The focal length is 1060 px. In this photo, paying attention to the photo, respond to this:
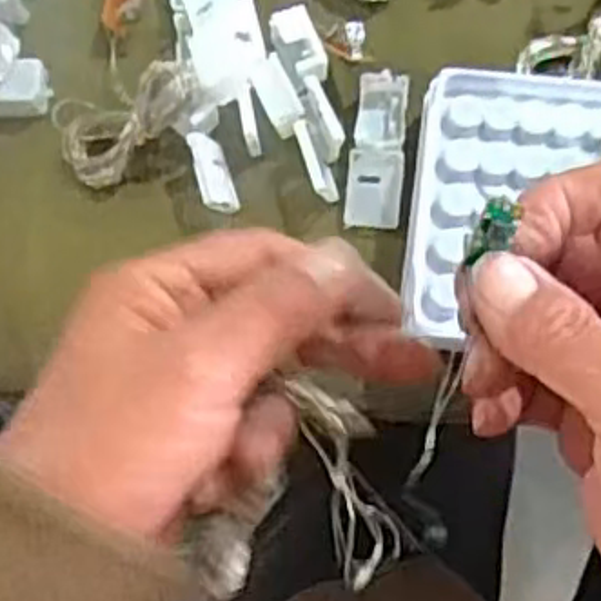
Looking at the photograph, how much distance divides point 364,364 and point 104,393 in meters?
0.080

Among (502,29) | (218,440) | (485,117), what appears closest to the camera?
(218,440)

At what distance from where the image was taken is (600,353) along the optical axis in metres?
0.247

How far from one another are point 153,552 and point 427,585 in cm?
24.1

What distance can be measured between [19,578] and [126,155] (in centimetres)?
17.7

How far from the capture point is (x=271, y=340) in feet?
0.914

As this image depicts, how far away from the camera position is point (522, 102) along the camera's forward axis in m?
0.367

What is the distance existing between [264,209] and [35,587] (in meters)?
0.177

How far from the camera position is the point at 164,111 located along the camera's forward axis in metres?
0.378

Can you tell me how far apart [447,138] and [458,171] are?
12 millimetres

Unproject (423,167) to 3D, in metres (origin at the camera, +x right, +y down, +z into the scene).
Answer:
(0.042, -0.045, 0.364)

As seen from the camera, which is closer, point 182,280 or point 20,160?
point 182,280

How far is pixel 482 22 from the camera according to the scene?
0.404 m

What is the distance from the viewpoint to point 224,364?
0.269 metres

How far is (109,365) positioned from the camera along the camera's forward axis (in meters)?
0.268

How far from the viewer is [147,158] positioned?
0.390 metres

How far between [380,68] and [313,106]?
0.100 ft

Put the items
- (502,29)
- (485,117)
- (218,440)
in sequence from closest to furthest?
(218,440), (485,117), (502,29)

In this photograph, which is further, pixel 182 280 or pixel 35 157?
pixel 35 157

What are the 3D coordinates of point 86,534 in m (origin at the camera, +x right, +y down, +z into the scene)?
(-0.052, 0.057, 0.254)

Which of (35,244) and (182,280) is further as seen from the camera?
(35,244)

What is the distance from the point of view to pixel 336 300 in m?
0.292

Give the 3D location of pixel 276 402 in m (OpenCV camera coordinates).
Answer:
(-0.007, 0.029, 0.302)
